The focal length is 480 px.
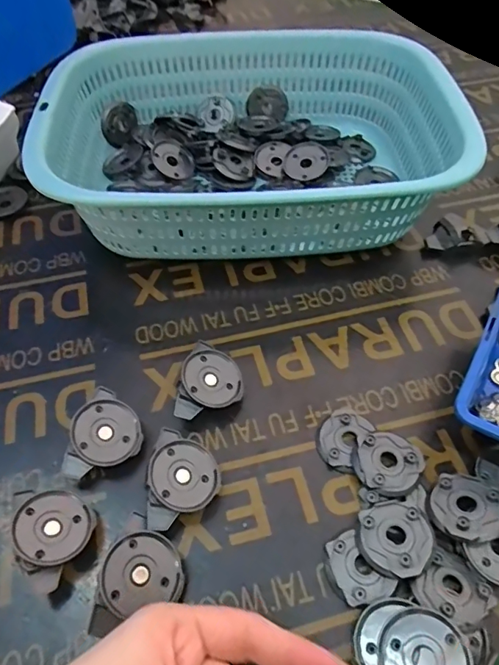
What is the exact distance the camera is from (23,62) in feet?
1.914

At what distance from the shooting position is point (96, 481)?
303 mm

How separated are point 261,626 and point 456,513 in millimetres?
138

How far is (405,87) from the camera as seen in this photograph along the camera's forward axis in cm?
44.6

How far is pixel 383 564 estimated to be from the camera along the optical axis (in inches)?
10.44

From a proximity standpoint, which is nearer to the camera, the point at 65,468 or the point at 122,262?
the point at 65,468

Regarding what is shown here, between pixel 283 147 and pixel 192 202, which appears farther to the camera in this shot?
pixel 283 147

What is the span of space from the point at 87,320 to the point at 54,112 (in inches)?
6.91

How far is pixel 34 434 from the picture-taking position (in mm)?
321

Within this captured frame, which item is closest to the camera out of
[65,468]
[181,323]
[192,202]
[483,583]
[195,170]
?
[483,583]

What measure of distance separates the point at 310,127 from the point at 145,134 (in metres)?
0.170

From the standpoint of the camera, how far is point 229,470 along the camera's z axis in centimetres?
30.6

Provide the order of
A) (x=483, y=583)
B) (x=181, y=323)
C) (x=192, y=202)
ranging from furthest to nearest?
1. (x=181, y=323)
2. (x=192, y=202)
3. (x=483, y=583)

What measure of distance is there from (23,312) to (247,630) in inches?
11.43

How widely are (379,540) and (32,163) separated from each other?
33.3 cm

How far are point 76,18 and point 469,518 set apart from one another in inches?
28.30

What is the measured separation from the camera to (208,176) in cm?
45.8

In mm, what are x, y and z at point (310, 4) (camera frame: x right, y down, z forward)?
(92, -496, 727)

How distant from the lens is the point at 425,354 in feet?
1.185

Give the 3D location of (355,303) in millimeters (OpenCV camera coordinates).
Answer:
(85, -23, 390)

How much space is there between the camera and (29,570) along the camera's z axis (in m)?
0.251

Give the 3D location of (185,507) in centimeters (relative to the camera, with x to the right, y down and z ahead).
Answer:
(-3.7, 10.2, 27.7)

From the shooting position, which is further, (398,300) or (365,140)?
(365,140)
